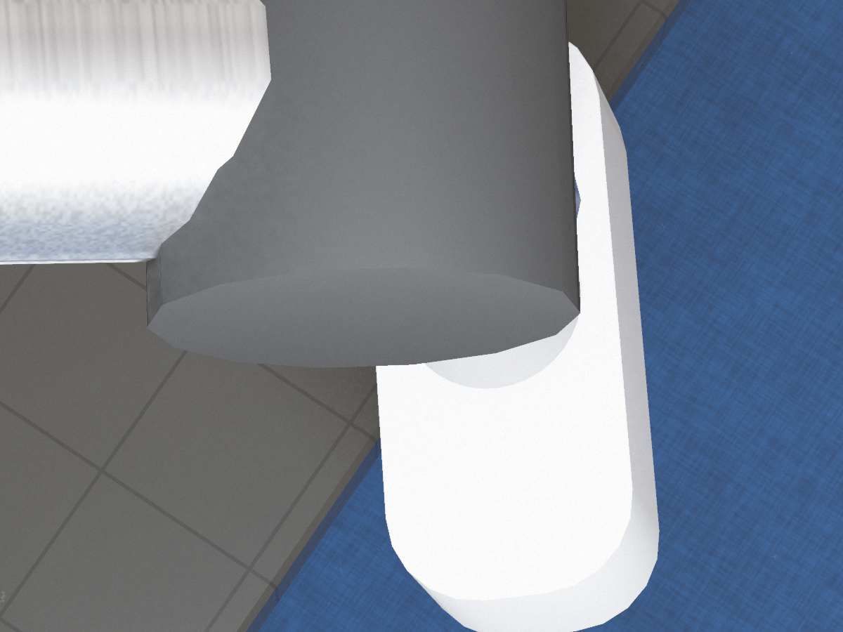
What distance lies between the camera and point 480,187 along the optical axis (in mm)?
709

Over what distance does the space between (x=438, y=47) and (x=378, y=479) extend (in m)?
1.166

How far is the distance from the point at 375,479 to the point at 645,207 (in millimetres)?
189

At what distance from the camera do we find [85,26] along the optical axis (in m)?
0.702

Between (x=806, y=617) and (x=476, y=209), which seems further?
(x=806, y=617)

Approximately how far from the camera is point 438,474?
867mm

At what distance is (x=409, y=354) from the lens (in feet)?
2.517

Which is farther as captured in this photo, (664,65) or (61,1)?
(664,65)

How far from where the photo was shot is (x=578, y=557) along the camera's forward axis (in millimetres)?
855

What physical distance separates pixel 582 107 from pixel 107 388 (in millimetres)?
271

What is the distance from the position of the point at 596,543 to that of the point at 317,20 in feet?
0.617

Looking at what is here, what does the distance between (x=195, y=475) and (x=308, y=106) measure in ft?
1.361

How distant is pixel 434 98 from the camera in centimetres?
70.8

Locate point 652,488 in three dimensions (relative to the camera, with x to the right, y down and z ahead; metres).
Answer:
(0.053, 0.039, 0.891)

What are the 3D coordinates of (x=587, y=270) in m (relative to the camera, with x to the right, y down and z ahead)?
(0.037, -0.010, 0.874)

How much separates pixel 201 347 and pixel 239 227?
0.055 meters

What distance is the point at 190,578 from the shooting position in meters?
1.103

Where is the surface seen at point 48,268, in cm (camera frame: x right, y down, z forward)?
(-10.8, -1.4, 112.3)

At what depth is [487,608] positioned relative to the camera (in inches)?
34.06

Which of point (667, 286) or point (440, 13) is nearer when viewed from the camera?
point (440, 13)

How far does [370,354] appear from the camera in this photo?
0.766 metres
